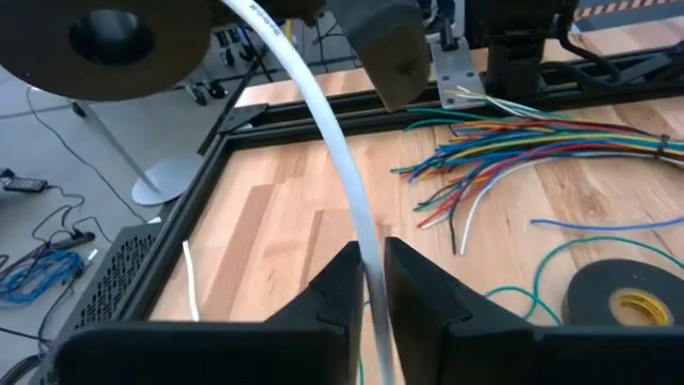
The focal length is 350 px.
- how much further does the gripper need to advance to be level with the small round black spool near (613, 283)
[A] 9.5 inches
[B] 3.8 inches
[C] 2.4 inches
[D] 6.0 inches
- B
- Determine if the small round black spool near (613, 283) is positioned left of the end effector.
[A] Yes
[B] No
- B
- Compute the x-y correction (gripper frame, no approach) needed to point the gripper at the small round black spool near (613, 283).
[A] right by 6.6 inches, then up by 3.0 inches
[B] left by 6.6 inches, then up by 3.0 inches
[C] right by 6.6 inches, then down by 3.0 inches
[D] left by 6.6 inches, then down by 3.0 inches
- C
